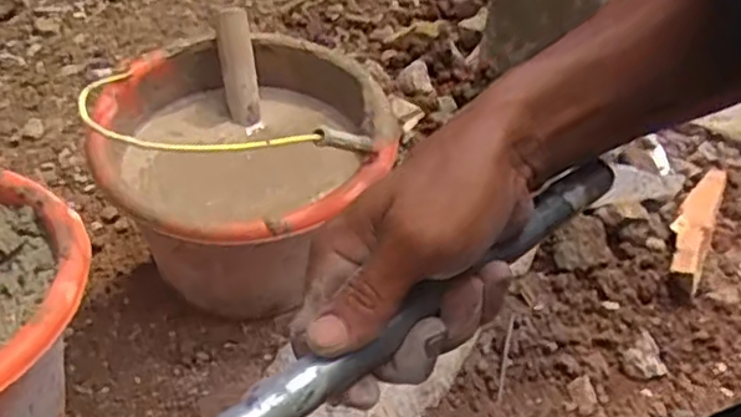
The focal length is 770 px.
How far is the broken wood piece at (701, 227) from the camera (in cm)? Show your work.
Endpoints: (716, 168), (682, 302)
True size ≈ 15.8 cm
Size in the image = sqrt((716 - 682)^2 + (302 - 168)^2) = 138 px
Distance = focal length * true size / size in the image = 770 * 15.8 / 138 = 88.2 cm
